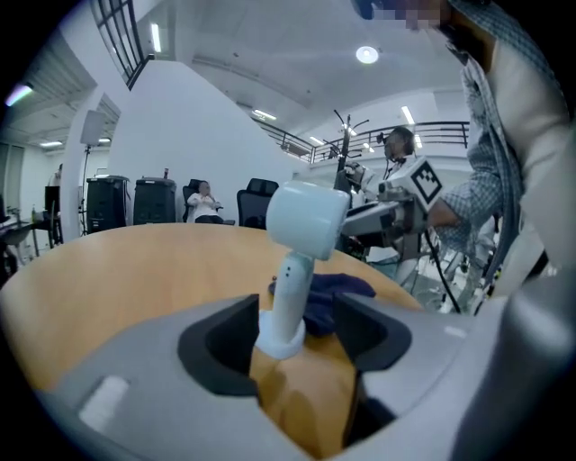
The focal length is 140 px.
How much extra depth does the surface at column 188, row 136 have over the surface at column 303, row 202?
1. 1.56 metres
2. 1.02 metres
1.
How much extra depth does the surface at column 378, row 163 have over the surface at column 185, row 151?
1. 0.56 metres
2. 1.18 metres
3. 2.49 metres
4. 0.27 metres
2.
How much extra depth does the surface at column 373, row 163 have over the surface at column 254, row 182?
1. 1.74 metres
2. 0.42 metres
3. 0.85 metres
1.
